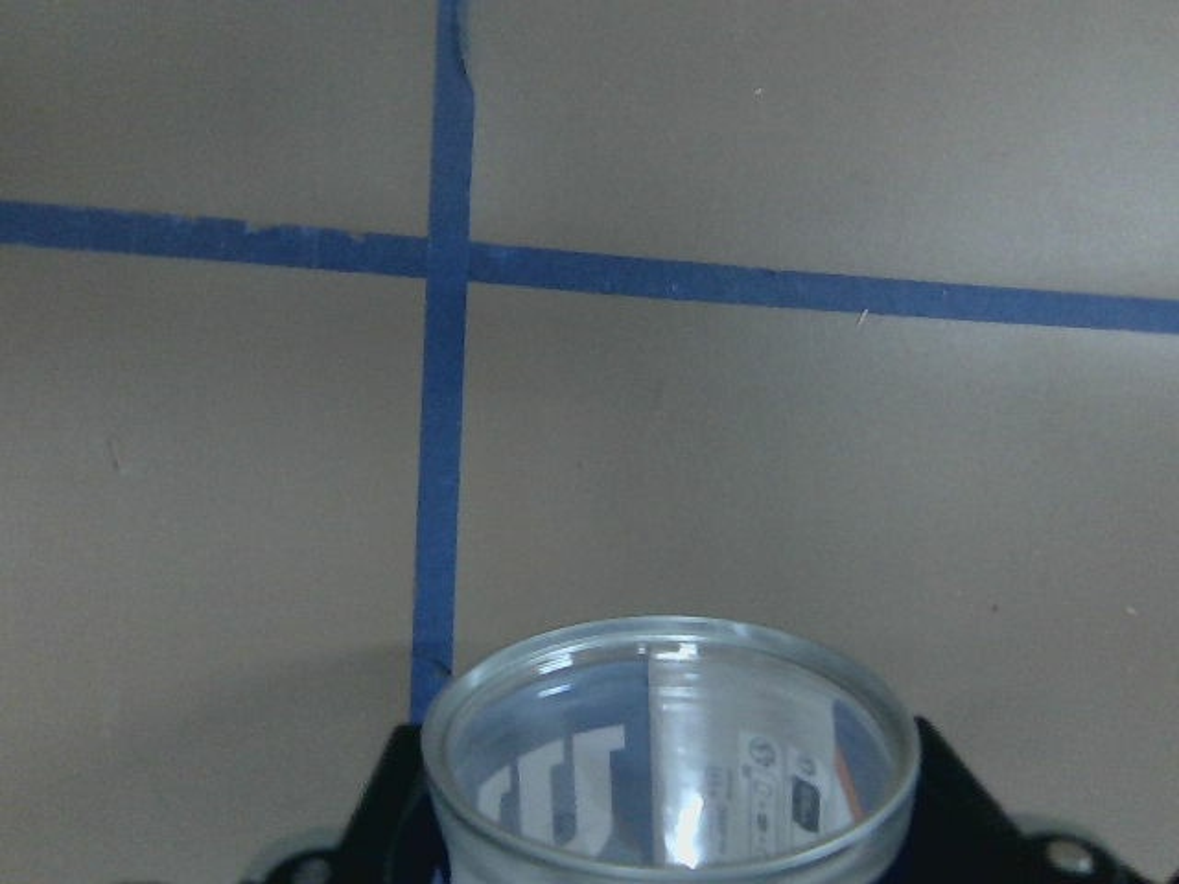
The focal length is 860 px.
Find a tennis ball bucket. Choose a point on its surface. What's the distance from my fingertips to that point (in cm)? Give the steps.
Where the fingertips would meet: pixel (656, 753), depth ~ 16.0 cm
Tennis ball bucket: pixel (656, 750), depth ~ 16.8 cm
Ahead = object depth - fingertip depth = 16.8 - 16.0 = 0.8 cm
Right of the fingertips ~ 0.1 cm
Down from the fingertips ~ 0.2 cm
Total distance = sqrt(ahead**2 + right**2 + down**2) = sqrt(0.8**2 + 0.1**2 + 0.2**2) = 0.8 cm
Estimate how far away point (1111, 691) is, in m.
0.246
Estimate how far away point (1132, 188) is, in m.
0.242
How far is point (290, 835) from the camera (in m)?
0.200
